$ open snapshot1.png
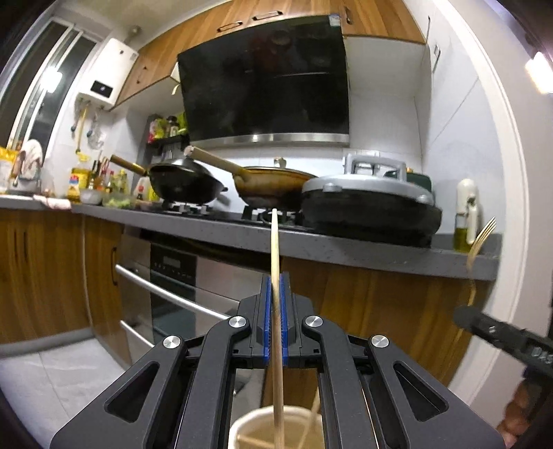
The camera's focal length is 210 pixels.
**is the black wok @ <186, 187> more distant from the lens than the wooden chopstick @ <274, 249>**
yes

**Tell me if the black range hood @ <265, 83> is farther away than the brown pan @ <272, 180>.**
yes

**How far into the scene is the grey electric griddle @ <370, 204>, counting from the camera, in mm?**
292 millimeters

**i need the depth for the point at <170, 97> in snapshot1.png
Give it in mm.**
1029 millimeters

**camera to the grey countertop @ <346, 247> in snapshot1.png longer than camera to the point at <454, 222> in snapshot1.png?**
no

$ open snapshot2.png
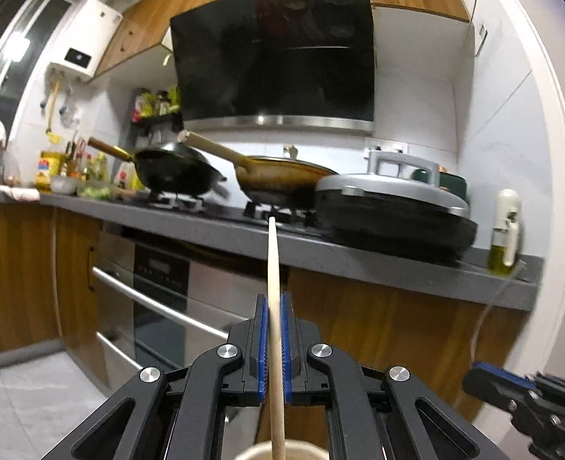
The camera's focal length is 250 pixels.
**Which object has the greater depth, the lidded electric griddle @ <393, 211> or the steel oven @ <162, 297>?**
the steel oven

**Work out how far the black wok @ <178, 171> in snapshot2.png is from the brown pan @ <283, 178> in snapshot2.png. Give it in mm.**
428 millimeters

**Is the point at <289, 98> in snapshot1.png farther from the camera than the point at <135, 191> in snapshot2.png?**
no

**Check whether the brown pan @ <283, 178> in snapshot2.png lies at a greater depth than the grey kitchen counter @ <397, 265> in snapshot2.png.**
yes

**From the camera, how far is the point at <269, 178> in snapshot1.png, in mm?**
601 millimeters

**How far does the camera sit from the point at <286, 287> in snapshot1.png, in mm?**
105 millimeters

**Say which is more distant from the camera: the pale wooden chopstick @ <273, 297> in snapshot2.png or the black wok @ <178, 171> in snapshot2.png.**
the black wok

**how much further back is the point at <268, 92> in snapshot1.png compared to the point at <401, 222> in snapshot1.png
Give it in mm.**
546 millimeters

